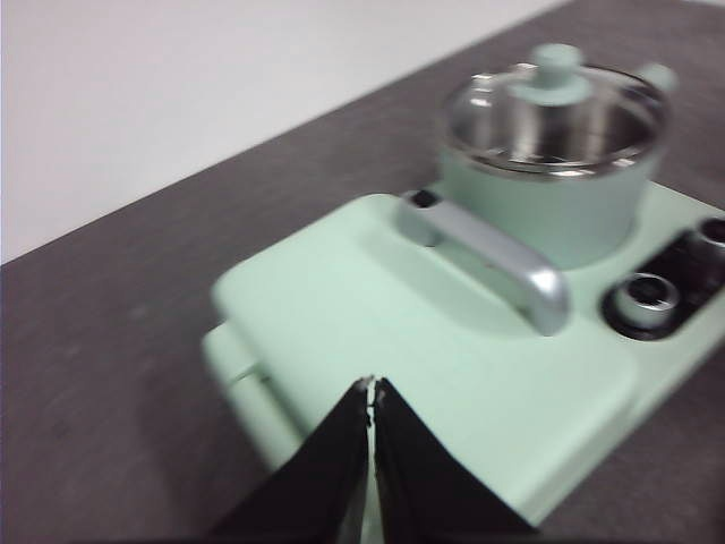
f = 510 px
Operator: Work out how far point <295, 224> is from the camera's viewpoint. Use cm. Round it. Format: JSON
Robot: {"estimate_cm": 56}
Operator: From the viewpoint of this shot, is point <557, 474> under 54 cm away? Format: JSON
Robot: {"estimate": true}
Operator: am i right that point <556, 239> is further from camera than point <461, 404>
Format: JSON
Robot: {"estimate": true}
